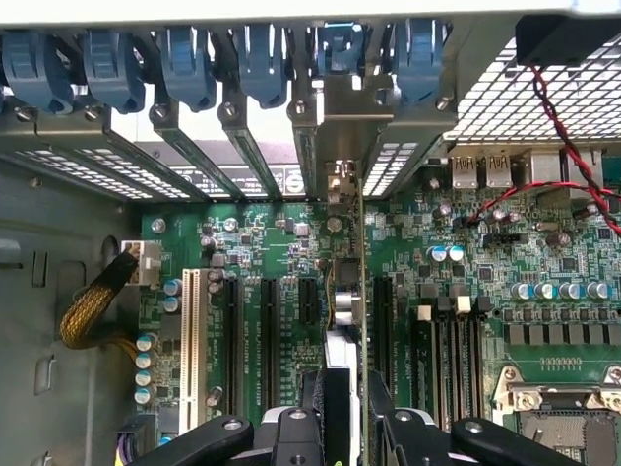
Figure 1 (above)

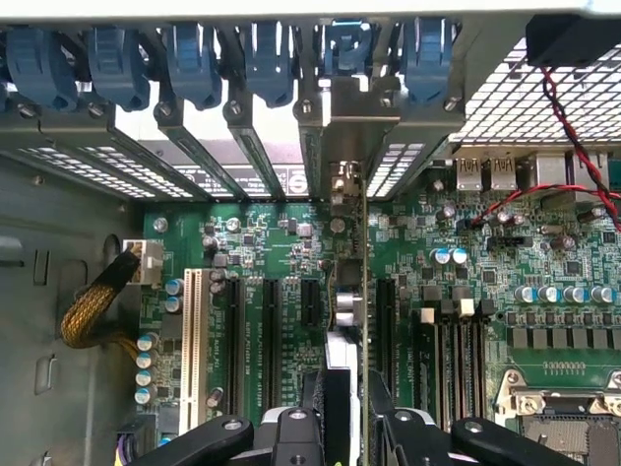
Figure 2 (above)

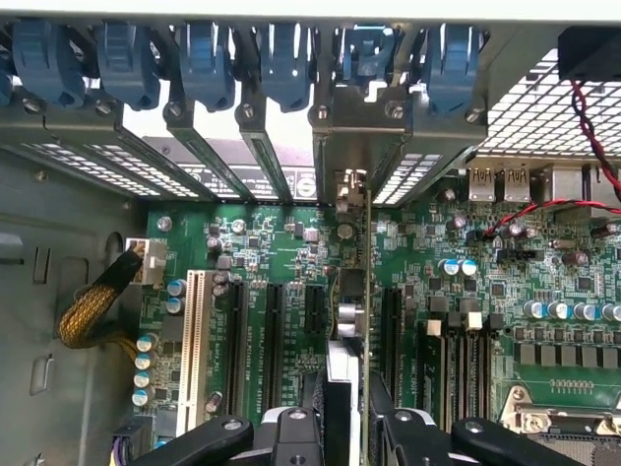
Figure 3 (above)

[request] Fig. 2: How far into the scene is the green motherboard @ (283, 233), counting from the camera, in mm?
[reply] 219 mm.
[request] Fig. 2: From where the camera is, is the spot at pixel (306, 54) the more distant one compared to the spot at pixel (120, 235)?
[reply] No.
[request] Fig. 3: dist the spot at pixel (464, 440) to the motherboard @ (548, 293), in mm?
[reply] 143 mm.
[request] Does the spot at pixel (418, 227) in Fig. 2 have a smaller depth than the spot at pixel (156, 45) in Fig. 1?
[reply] No.
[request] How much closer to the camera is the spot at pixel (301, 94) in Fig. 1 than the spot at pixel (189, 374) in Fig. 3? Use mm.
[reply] 86 mm.
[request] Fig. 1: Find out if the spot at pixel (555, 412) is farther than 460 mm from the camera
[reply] No.
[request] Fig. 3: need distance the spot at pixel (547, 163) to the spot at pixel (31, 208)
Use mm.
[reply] 223 mm.
